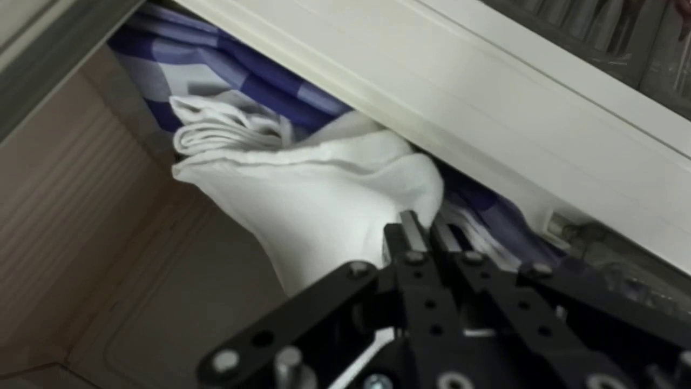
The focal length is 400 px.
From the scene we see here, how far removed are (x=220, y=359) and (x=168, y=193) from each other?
0.35 metres

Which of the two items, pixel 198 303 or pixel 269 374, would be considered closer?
pixel 269 374

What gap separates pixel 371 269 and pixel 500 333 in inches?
1.55

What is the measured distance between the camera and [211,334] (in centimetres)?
38.6

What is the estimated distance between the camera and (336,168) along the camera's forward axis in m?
0.17

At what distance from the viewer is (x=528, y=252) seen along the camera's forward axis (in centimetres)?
18.4

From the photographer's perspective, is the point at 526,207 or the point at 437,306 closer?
the point at 437,306

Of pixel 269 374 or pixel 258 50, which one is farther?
pixel 258 50

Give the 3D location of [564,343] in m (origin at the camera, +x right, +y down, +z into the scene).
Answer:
(0.047, 0.032, 0.085)

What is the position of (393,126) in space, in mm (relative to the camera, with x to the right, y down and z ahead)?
(19, -27, 155)

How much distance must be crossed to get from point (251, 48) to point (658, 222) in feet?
0.58

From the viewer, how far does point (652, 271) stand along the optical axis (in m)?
0.14

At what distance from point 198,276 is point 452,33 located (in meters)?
0.34

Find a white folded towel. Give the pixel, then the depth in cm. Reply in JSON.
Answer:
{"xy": [324, 211], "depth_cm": 18.0}

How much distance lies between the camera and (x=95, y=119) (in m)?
0.24

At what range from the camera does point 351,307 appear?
0.362 feet

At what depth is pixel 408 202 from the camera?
16.6 cm

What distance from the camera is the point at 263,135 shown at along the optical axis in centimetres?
20.6

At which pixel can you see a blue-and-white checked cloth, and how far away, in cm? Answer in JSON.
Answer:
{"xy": [264, 95], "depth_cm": 18.8}
